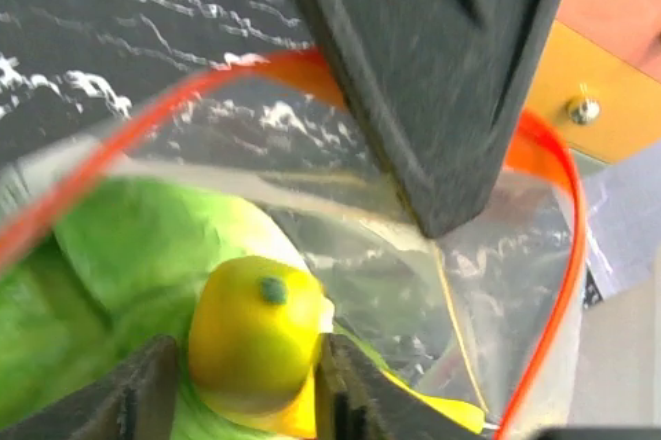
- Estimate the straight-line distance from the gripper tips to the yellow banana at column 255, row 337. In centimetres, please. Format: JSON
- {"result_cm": 2}
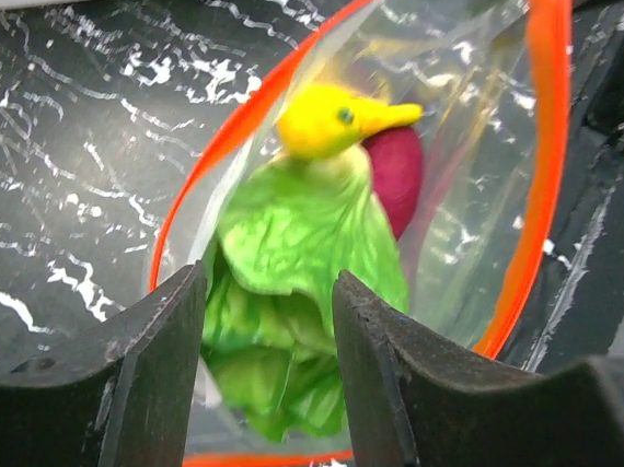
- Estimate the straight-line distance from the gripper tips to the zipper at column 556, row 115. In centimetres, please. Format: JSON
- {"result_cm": 11}
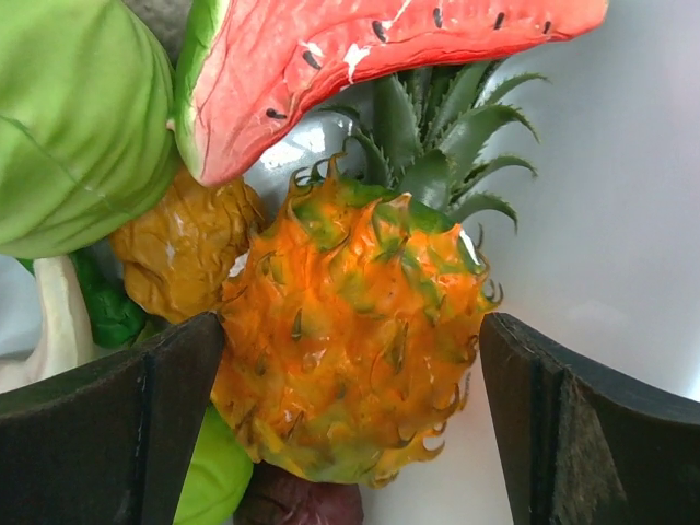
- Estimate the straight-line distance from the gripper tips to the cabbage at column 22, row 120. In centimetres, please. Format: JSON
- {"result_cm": 10}
